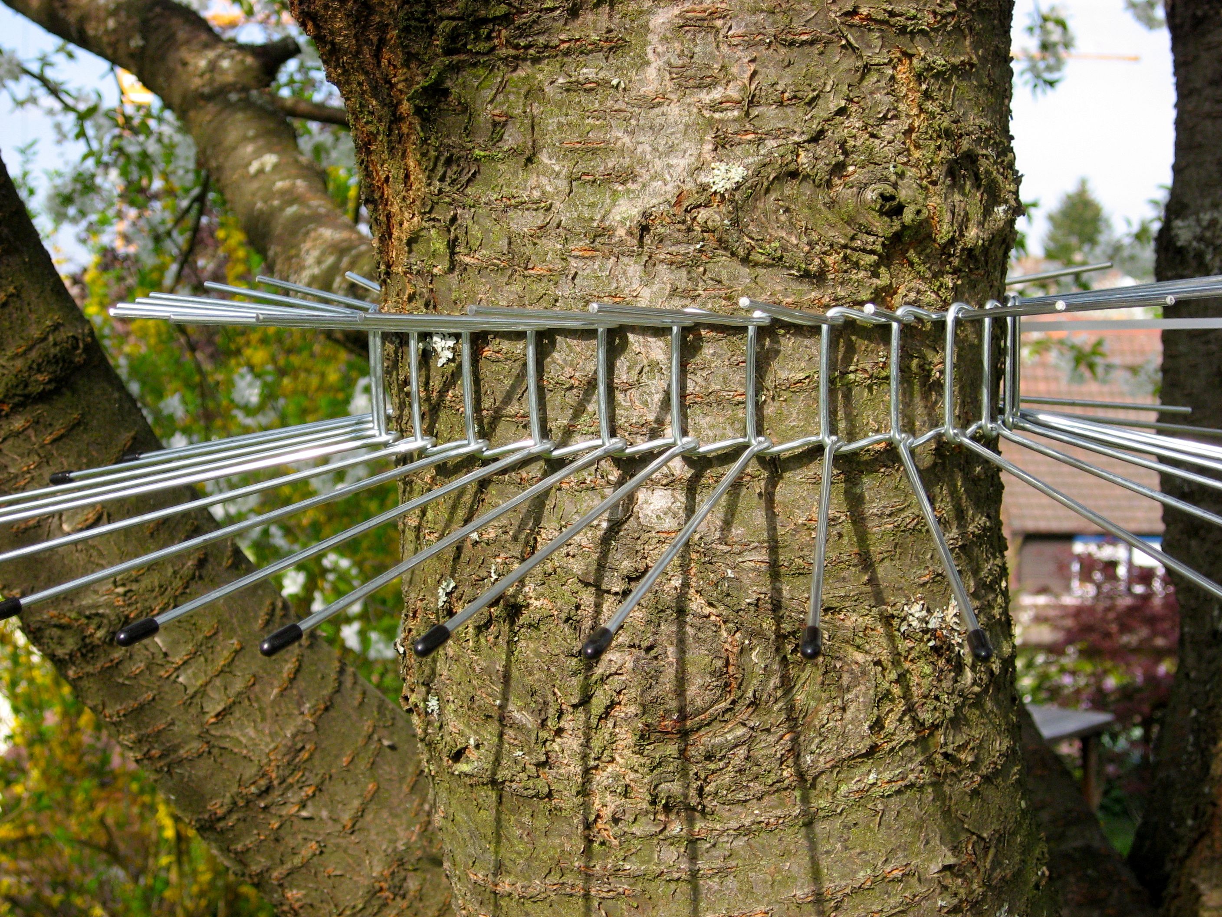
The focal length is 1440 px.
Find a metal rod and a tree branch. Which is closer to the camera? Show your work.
Metal rod: at (230, 533), depth ≈ 49.9 cm
Tree branch: at (310, 110), depth ≈ 107.9 cm
Depths: 49.9 < 107.9
Answer: metal rod
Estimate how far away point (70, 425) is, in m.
0.682
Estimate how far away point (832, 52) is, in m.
0.527
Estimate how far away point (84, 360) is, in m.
0.696
